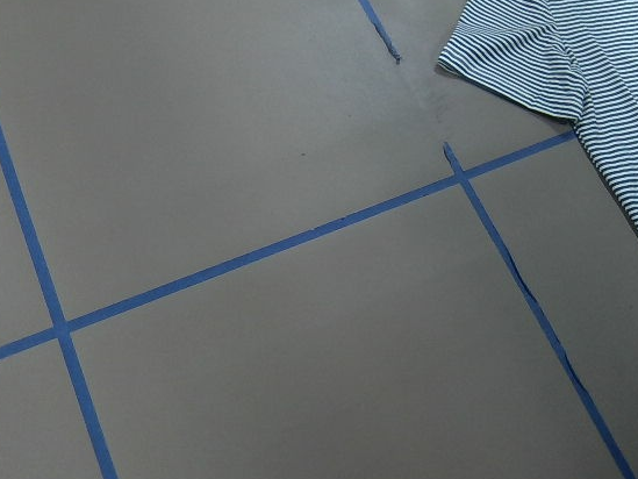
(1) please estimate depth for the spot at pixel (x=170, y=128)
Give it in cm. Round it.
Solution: 53
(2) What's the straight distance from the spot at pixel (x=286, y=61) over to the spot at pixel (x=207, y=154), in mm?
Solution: 137
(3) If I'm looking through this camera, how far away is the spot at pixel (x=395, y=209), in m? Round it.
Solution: 0.53
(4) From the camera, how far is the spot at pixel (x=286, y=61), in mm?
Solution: 573
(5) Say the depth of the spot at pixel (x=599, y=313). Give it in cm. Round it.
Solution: 52
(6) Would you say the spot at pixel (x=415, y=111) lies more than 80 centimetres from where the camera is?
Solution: no
